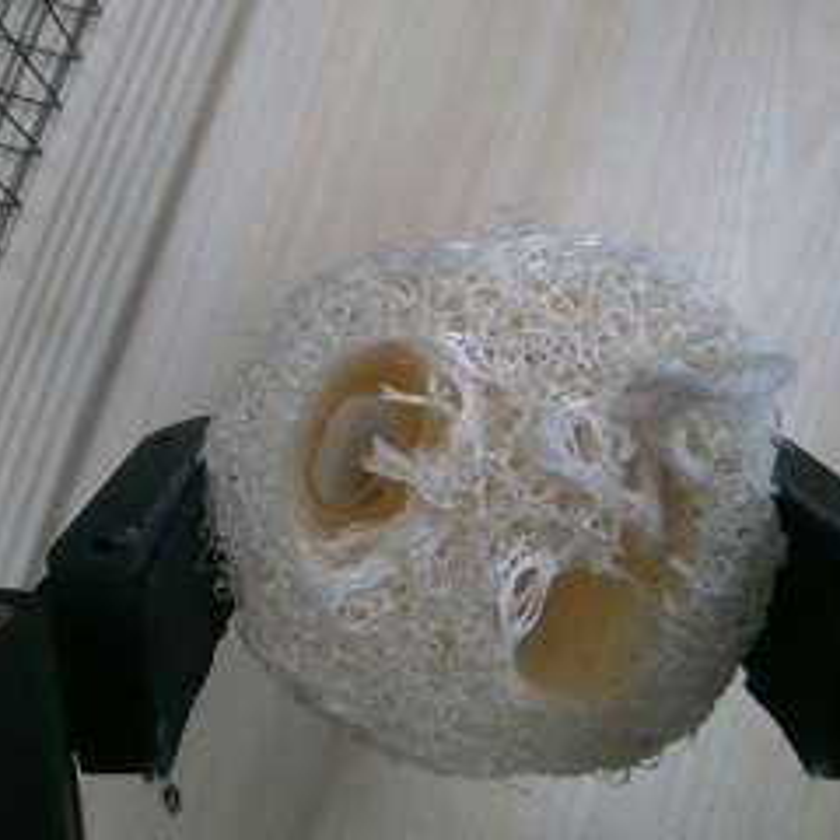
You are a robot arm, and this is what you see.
From where the picture was taken, the cream loofah sponge is about seventy-seven millimetres away.
The breadth of the cream loofah sponge is about sixty millimetres.
